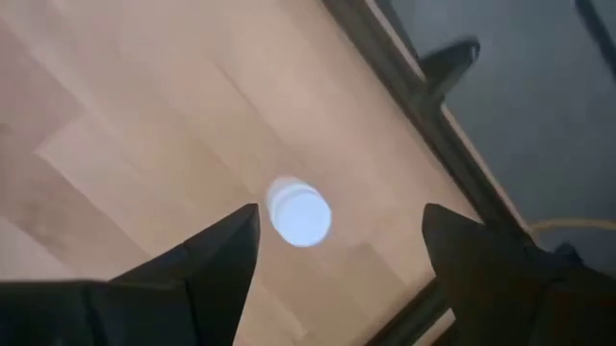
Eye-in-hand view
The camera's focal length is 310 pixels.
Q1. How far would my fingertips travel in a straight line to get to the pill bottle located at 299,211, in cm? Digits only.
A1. 10.7

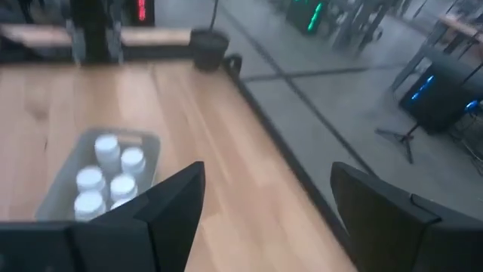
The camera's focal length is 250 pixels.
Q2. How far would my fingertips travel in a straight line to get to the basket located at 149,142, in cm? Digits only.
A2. 42.2

